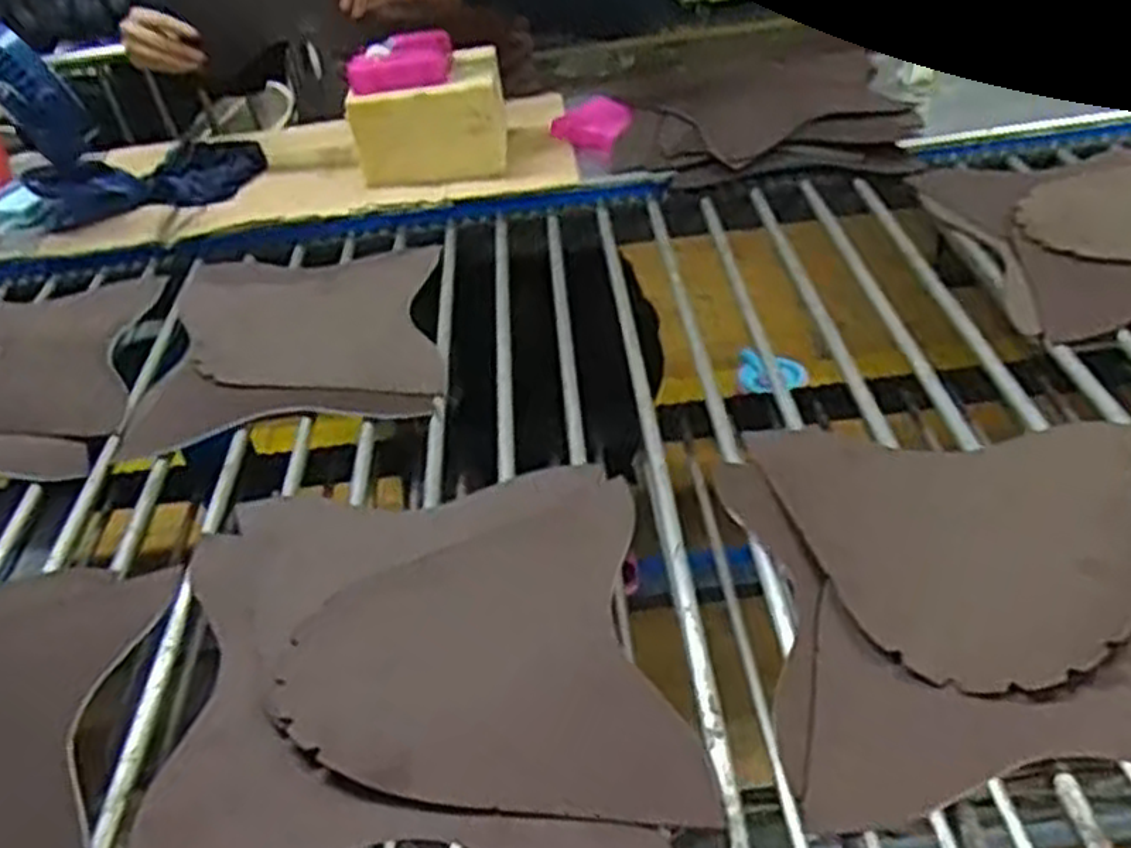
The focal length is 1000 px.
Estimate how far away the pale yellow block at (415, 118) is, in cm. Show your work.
Edges: (344, 115), (506, 115)
Physical size ≈ 19.5 cm
Size in the image = 506 − 344 = 162 px
Distance = focal length × physical size / size in the image = 1000 × 19.5 / 162 = 120.4 cm
